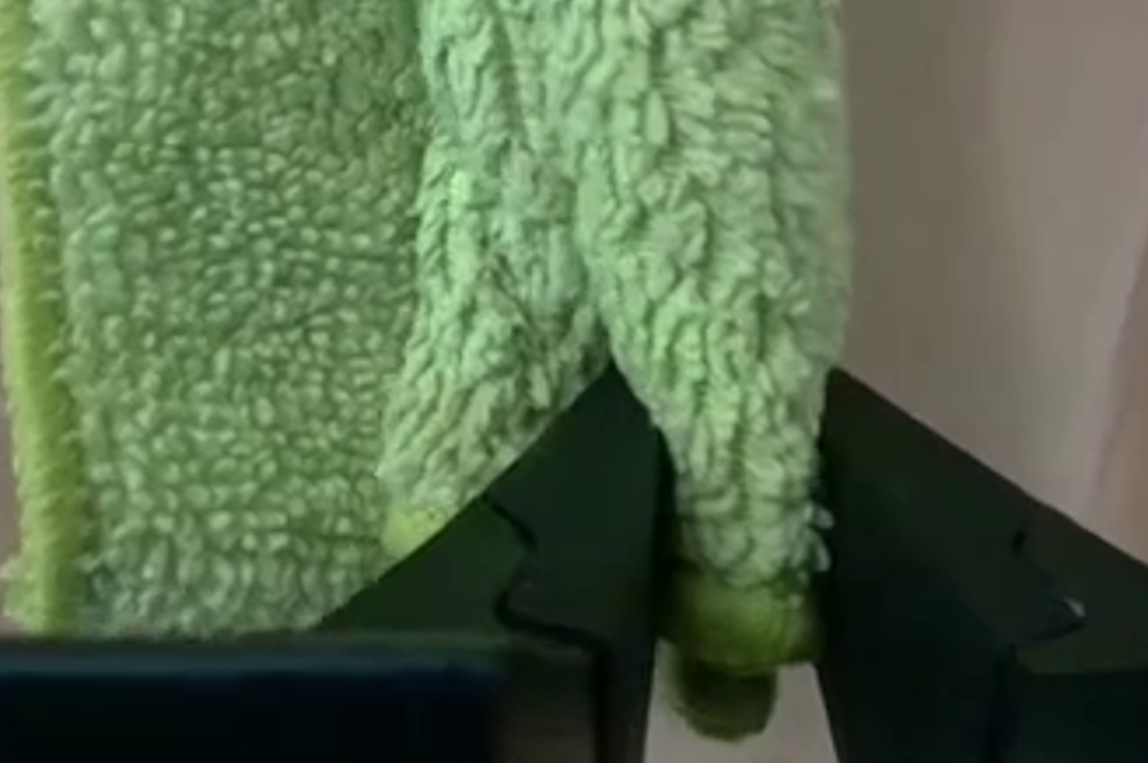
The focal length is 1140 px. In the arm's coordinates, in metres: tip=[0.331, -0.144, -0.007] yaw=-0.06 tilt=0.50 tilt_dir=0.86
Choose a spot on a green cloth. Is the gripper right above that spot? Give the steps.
Green cloth: at (414, 47)
Where the gripper would land: (710, 407)
Error right in the image ≈ -0.030 m
Error up in the image ≈ 0.037 m
Image right, in the arm's axes = (cos(yaw), sin(yaw)) = (cos(-0.06), sin(-0.06)) = (0.998, -0.060)
Image up, in the arm's axes = (-sin(yaw), cos(yaw)) = (0.060, 0.998)
Move = error right * image right + error up * image up = -0.030 * (0.998, -0.060) + 0.037 * (0.060, 0.998) = (-0.028, 0.039) m
Target = tip + move = (0.331, -0.144) + (-0.028, 0.039) = (0.303, -0.105) m
Distance to move = sqrt((-0.028)^2 + 0.039^2) = 0.048 m
Lined up (within 0.02 m)? 0.048 >= 0.02, so no
